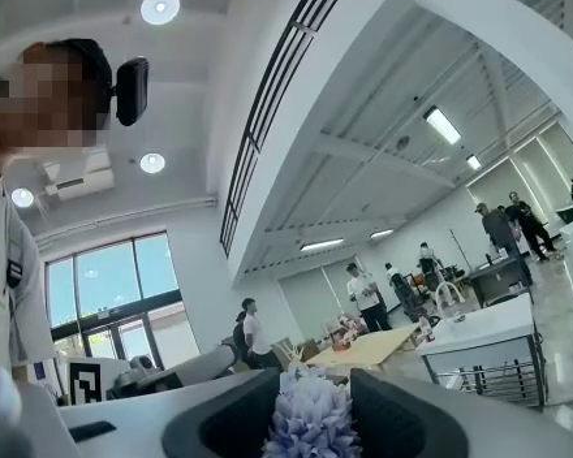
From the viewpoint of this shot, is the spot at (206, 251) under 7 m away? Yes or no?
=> yes
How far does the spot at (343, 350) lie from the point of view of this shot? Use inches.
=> Close to 75.1 in.
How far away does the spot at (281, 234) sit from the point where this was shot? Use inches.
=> 146.4 in.
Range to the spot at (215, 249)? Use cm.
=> Estimated at 512.8 cm.
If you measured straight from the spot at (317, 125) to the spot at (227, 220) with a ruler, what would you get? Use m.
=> About 3.179 m.
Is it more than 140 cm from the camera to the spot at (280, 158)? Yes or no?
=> yes
